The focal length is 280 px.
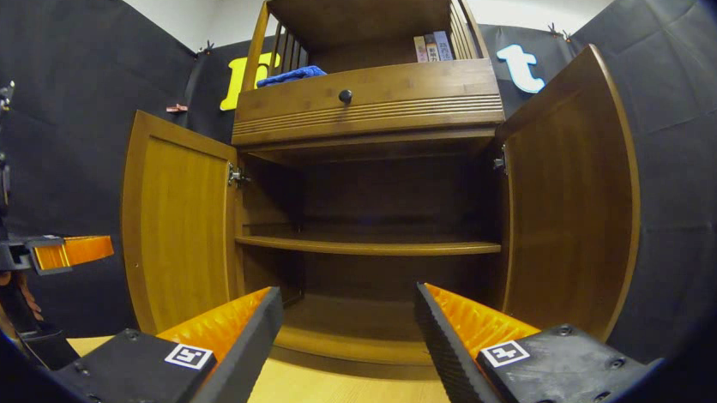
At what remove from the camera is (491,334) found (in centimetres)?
9.0

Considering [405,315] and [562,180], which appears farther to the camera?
[405,315]

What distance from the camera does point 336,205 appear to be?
82.4 centimetres

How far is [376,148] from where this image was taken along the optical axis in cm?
54.5

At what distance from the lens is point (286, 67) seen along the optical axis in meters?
0.813

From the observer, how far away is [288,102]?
1.723 feet

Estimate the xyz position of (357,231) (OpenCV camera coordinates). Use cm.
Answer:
(-0.3, 10.2, 80.1)

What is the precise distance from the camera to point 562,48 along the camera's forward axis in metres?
0.854

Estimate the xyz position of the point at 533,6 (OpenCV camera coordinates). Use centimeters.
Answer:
(120.6, -138.5, 109.1)

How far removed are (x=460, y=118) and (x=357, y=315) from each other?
642 mm

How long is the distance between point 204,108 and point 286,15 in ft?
2.004

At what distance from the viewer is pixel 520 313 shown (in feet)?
1.119

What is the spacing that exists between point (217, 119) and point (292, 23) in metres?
0.563

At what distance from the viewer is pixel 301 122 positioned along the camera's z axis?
0.514 m

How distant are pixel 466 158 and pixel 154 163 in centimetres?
67.9

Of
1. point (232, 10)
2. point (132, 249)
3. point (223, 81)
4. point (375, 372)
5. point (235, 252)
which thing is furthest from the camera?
point (232, 10)

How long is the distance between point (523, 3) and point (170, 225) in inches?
86.46

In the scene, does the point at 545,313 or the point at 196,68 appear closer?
the point at 545,313

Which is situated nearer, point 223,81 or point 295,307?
point 295,307

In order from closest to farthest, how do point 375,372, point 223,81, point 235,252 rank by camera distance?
point 375,372 → point 235,252 → point 223,81

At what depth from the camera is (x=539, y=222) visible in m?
0.306

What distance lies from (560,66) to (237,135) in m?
1.339

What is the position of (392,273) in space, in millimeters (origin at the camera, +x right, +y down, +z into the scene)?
(101, 243, 789)
